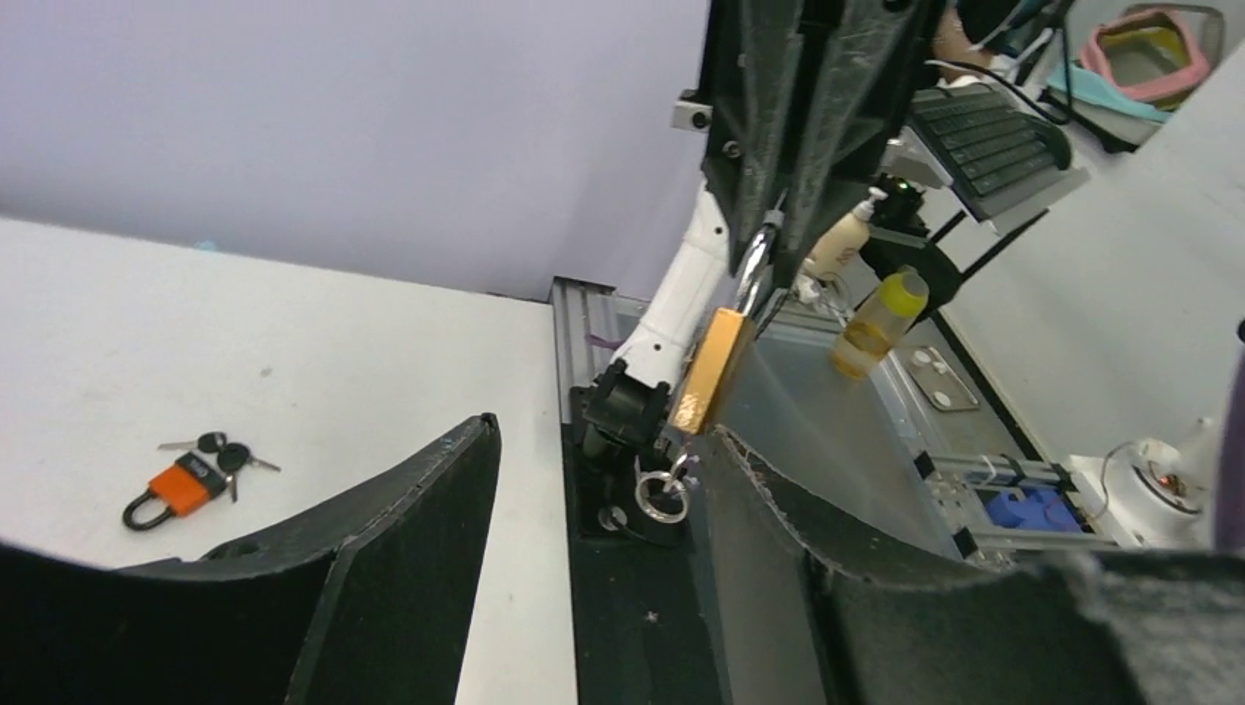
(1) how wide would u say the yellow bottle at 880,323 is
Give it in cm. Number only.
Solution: 7
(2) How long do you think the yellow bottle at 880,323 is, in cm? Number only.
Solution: 19
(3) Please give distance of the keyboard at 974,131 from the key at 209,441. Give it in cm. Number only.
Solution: 87
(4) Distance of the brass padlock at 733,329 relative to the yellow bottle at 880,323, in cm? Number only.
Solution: 86
